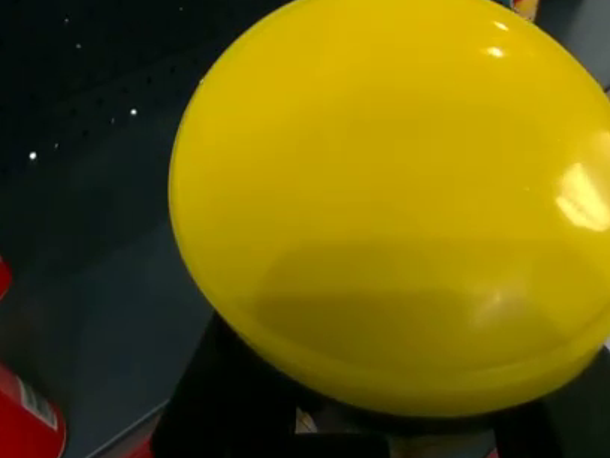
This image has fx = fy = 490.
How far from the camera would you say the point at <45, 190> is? 43.9 centimetres
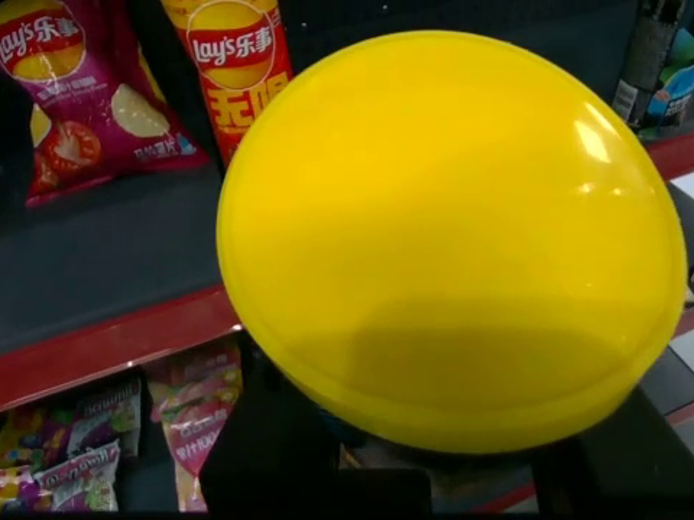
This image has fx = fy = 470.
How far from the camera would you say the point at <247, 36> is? 27.4 centimetres
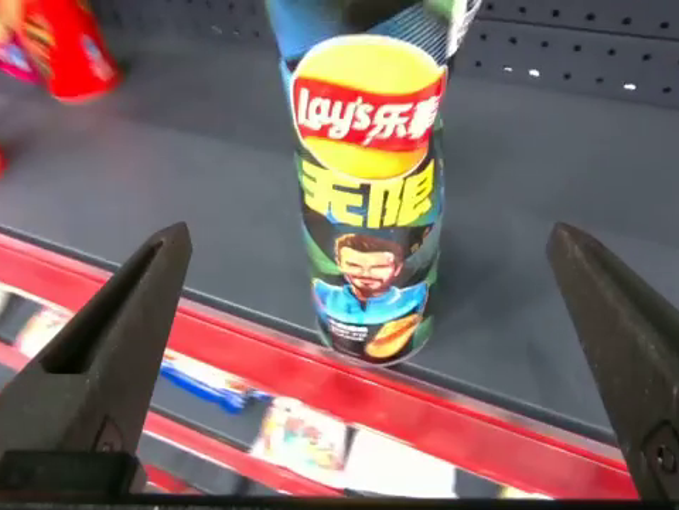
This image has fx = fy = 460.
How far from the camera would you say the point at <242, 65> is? 47.1 centimetres
